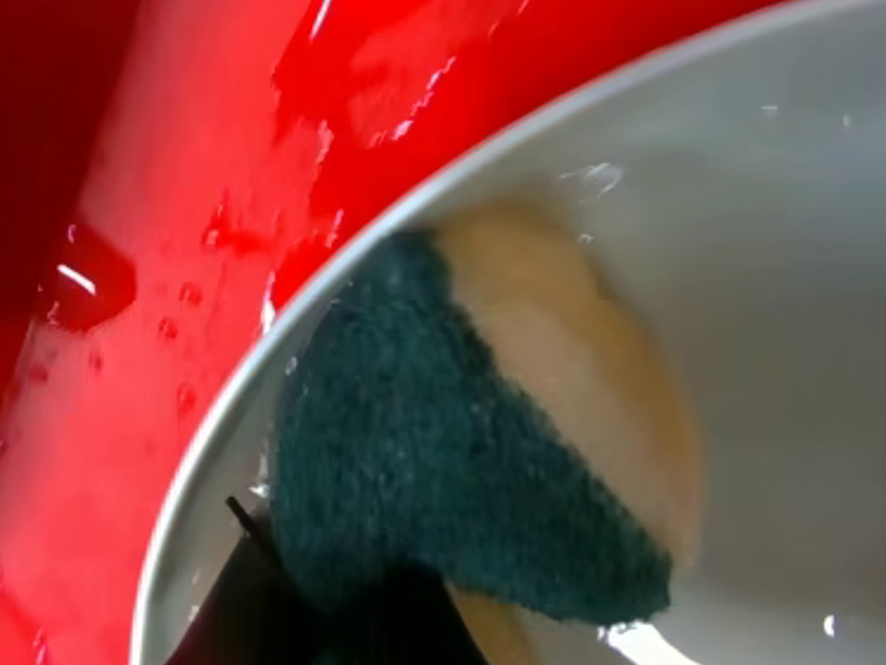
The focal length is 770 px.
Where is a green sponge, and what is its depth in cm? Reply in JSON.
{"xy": [482, 375], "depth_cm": 8.5}
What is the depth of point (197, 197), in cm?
9.6
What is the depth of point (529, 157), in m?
0.08
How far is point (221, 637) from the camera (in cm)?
6.3
